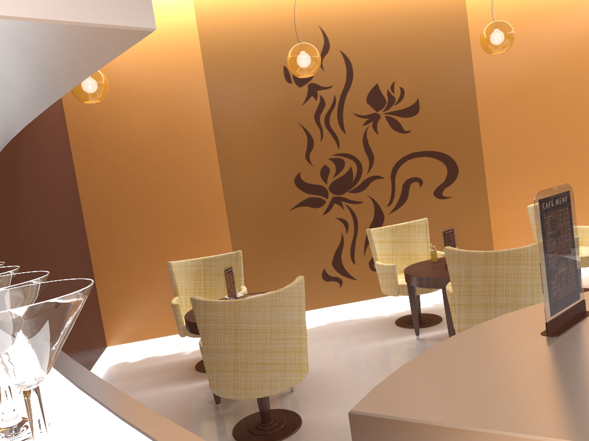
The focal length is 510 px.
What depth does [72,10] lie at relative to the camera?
0.40 metres

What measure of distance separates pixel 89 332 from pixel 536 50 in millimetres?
5923

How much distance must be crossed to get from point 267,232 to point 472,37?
3.31 m

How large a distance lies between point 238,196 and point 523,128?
3499mm

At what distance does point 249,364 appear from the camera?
10.1 feet

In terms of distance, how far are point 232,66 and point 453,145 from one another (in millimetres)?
2718

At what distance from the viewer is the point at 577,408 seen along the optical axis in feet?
3.43

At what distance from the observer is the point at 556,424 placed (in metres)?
1.00

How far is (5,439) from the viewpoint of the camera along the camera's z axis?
0.56 m

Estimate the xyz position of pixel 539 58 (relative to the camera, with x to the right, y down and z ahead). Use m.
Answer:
(2.92, -1.94, 6.09)

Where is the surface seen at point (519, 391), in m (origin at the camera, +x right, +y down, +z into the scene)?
(0.51, 0.39, 1.16)

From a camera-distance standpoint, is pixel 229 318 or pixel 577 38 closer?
pixel 229 318

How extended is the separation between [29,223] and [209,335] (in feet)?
5.81

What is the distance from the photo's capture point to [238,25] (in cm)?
559

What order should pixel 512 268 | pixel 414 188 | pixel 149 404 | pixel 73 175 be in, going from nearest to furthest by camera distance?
pixel 512 268 < pixel 149 404 < pixel 73 175 < pixel 414 188

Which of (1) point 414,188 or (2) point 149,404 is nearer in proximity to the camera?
(2) point 149,404

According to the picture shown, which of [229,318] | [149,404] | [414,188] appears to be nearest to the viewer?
[229,318]

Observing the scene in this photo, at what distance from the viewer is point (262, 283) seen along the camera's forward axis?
5.81 metres

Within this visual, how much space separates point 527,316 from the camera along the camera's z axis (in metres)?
1.65

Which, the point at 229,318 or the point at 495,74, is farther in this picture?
the point at 495,74

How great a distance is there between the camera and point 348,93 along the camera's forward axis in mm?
5803

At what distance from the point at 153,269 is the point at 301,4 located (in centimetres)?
336

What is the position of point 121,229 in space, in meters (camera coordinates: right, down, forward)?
(-1.89, 0.10, 5.55)
